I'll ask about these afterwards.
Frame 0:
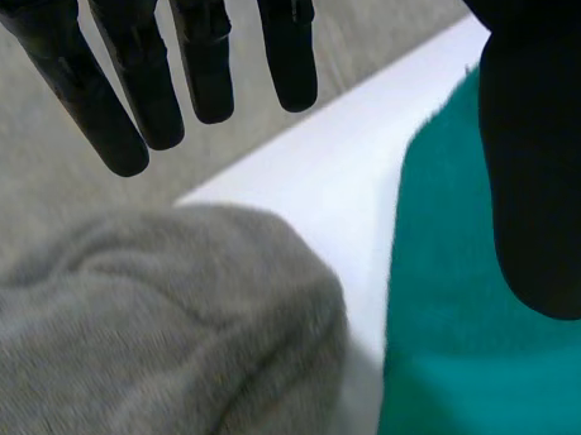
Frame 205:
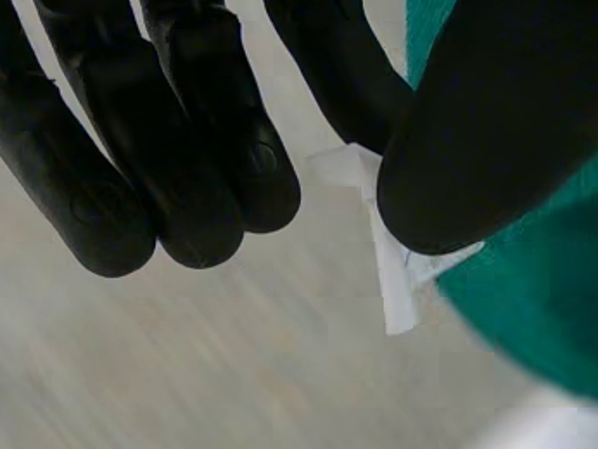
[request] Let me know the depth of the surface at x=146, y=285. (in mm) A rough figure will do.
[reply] I'd estimate 543 millimetres.
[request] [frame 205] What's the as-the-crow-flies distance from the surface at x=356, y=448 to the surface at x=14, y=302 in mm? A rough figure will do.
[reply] Roughly 304 millimetres.
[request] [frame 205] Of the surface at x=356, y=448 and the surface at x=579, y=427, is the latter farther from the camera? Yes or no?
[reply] No.
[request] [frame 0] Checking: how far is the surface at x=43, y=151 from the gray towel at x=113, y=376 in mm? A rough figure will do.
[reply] That's roughly 424 millimetres.
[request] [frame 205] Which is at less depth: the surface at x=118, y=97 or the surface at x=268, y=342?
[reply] The surface at x=118, y=97 is closest.
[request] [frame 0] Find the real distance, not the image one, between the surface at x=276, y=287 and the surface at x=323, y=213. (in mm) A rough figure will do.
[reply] It's about 151 millimetres.
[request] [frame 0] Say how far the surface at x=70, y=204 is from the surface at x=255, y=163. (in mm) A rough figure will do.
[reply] About 231 millimetres, straight-line.
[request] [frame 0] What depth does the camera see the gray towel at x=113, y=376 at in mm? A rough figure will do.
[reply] 238 millimetres or so.
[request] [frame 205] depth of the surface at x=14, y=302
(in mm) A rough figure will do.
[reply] 529 millimetres or so.
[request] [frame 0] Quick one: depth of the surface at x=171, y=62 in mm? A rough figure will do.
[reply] Somewhere near 599 millimetres.
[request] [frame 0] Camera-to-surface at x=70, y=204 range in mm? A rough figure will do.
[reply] Approximately 608 millimetres.
